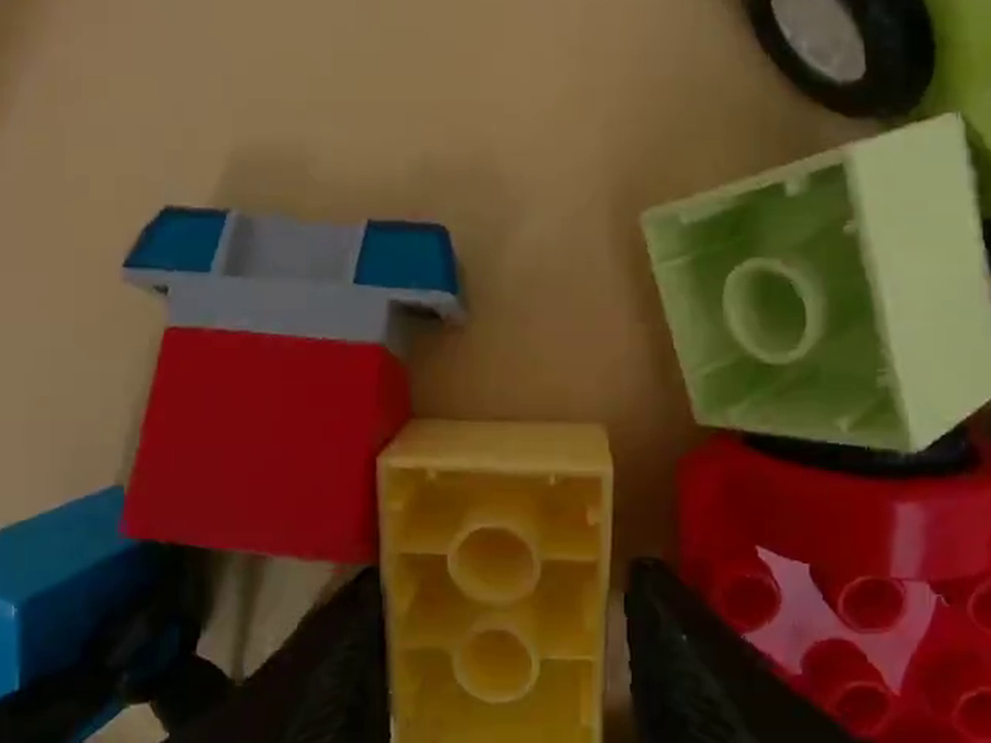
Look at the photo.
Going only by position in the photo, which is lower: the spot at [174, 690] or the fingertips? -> the spot at [174, 690]
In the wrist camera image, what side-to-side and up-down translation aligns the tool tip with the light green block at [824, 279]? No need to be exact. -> right 35 mm / up 53 mm
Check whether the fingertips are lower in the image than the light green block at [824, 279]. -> yes
